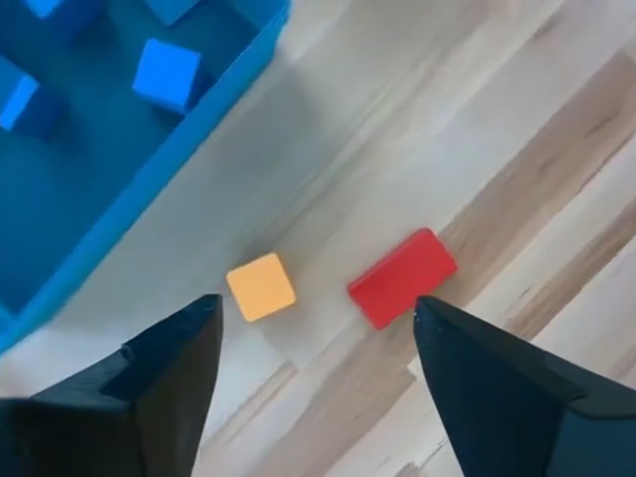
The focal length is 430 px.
> The gripper needs to line up with the red bar seen at (403, 277); what side-to-side move does that take in centimetres? Roughly is fine. Number only. Use signs: + is right.
6
> What's the remaining forward stroke to the orange cube seen at (260, 286) in centimetres? Roughly is fine. Number only.
11
> In order to align with the orange cube seen at (260, 286), should the arm translate left or right?
left
> What distance is the red bar seen at (403, 277) from the camera at in centimetres? Roughly is fine. Number only.
25
